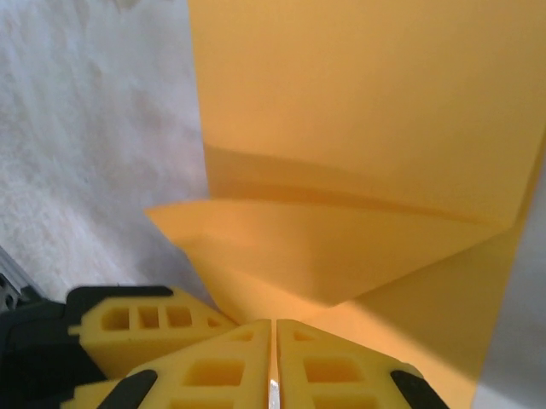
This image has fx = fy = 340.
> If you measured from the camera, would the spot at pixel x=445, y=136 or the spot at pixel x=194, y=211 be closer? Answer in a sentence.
Comparing the spot at pixel x=445, y=136 with the spot at pixel x=194, y=211, the nearer to the camera is the spot at pixel x=445, y=136.
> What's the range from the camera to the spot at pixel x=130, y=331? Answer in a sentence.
Looking through the camera, the spot at pixel x=130, y=331 is about 122 millimeters away.
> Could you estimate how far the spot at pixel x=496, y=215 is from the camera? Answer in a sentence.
From the lens, the spot at pixel x=496, y=215 is about 69 millimeters away.
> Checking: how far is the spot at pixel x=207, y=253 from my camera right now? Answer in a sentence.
The camera sees the spot at pixel x=207, y=253 at a depth of 116 millimeters.
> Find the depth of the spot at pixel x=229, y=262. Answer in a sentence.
The distance between the camera and the spot at pixel x=229, y=262 comes out to 114 millimeters.
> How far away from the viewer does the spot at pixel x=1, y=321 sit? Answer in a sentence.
The photo places the spot at pixel x=1, y=321 at a depth of 112 millimeters.
